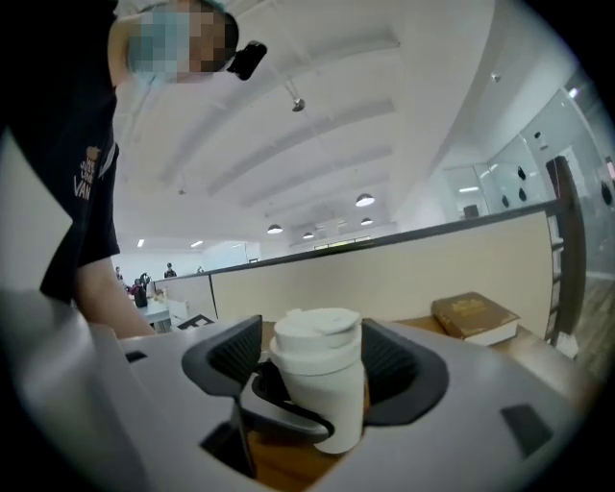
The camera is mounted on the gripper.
What's the depth to point 322,190?
The camera is 4.8 metres from point 322,190.
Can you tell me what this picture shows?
A gripper with black jaws is around a white lidded cup on a wooden desk, with a brown book nearby, a person in dark clothing and a face mask leaning over, and a bright office behind.
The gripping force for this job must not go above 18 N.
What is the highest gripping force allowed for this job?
18 N
From this vantage point, how far off is point 361,232?
Point 361,232 sits about 5.8 metres away.
distance the lid at 316,339 and point 322,190
They're about 5.1 metres apart.
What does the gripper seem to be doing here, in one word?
Grasping
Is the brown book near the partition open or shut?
Shut
